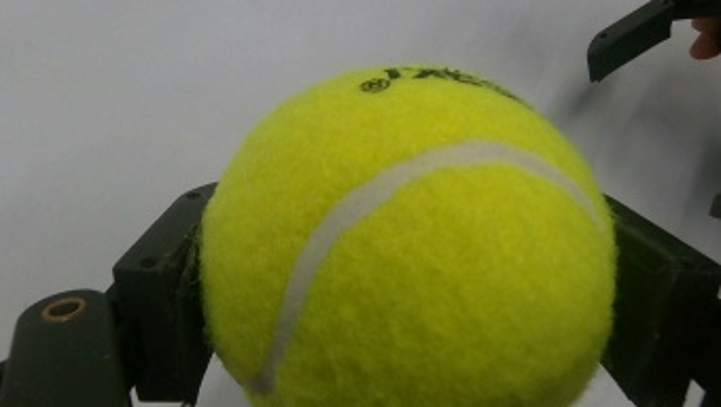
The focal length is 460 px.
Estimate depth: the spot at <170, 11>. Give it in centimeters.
Around 20.0 cm.

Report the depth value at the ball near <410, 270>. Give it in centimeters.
I'd estimate 5.5 cm.

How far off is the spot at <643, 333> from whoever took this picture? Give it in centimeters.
It's roughly 7.9 cm from the lens.

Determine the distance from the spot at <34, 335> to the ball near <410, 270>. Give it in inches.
Somewhere around 2.0 in.

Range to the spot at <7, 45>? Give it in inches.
Approximately 6.8 in.

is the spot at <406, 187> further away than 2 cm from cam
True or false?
True.

